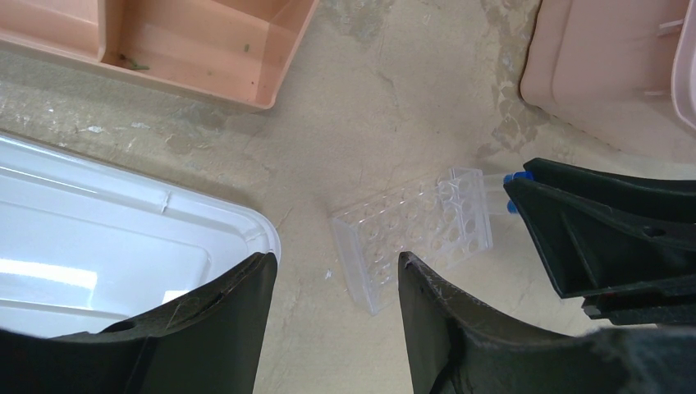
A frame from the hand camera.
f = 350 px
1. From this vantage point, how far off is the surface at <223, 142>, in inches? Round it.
9 inches
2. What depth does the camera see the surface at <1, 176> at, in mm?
177 millimetres
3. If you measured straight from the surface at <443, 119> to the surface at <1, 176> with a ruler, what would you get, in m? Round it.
0.30 metres
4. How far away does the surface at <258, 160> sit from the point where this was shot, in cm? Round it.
24 centimetres
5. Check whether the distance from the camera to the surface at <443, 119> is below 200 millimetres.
no
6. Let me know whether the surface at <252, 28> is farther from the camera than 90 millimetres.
yes
